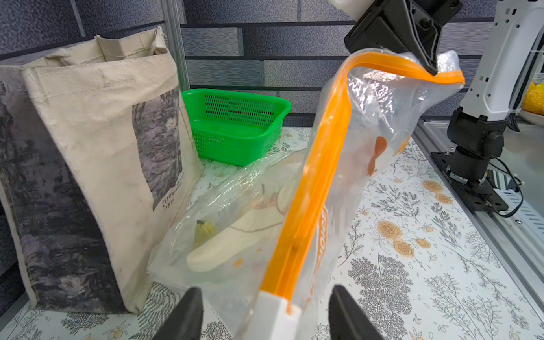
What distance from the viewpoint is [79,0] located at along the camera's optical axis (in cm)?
48.2

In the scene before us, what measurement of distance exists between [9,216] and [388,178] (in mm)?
665

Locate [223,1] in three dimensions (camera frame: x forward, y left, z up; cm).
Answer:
(75.1, 14.6, 47.2)

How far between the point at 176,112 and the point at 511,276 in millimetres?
559

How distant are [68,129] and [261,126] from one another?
58.4 cm

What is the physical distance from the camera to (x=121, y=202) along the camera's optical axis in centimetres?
34.6

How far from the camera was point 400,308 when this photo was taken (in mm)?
385

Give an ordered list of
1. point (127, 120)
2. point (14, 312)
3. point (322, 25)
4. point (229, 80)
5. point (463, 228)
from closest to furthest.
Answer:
point (127, 120) → point (14, 312) → point (463, 228) → point (322, 25) → point (229, 80)

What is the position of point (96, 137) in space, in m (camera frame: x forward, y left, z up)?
(0.303, 0.207, 0.037)

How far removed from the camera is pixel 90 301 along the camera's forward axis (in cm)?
36.8

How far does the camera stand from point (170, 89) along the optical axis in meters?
0.38

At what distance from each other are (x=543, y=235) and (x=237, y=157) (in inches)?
23.14

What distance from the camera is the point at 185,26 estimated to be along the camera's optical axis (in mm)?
801

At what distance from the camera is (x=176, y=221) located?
498 mm

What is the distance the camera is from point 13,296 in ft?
1.34

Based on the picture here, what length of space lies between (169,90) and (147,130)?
6.3 cm

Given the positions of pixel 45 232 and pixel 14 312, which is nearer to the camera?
pixel 45 232

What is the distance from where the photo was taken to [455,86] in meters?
0.24

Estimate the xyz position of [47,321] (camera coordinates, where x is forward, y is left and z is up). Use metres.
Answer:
(0.367, 0.308, -0.192)

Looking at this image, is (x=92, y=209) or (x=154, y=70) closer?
(x=92, y=209)

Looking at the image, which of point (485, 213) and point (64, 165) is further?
point (485, 213)

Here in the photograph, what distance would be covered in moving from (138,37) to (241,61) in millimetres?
409

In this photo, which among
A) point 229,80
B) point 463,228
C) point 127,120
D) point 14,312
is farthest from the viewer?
point 229,80
